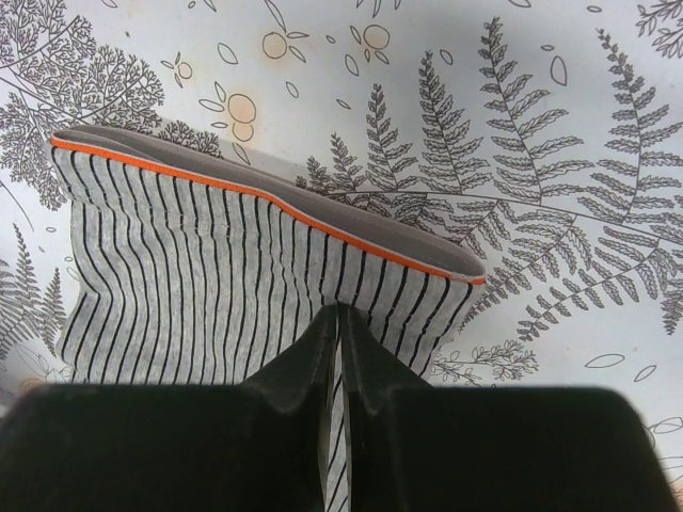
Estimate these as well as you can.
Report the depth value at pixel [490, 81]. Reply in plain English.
The depth of pixel [490, 81] is 12.4 cm.
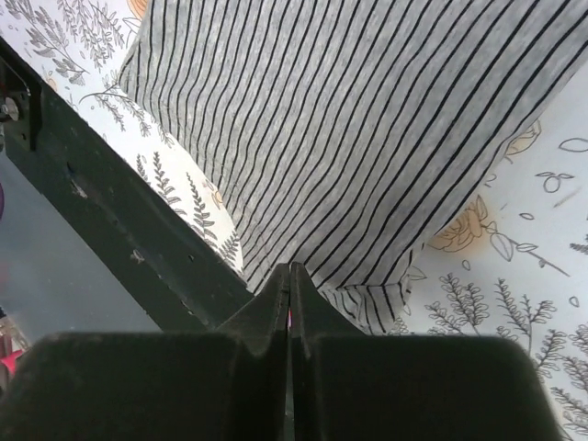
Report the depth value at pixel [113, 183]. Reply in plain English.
The depth of pixel [113, 183] is 27.3 cm.
